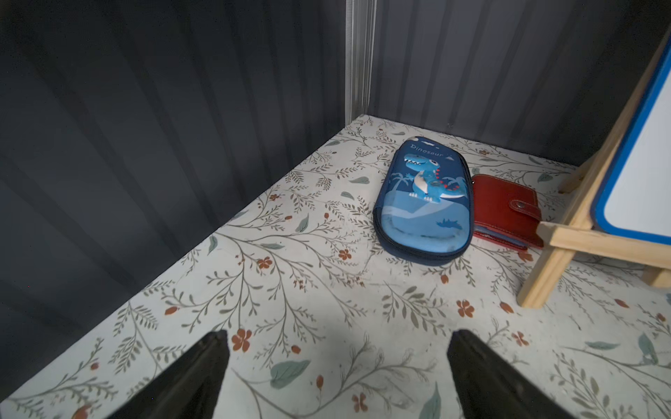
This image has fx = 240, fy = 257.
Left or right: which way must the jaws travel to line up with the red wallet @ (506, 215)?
Pretty sure it's right.
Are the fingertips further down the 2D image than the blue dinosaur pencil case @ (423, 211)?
Yes.
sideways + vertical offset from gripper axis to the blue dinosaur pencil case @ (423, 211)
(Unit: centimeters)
It's 10.0 centimeters right and 3.6 centimeters down.
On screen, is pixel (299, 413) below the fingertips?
Yes.
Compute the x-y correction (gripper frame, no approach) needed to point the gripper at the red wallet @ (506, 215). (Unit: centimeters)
Shift 20.6 centimeters right and 4.6 centimeters down.
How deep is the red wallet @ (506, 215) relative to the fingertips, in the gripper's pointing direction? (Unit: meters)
It's 0.186 meters.
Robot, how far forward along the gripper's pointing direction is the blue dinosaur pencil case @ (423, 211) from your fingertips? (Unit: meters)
It's 0.176 meters.
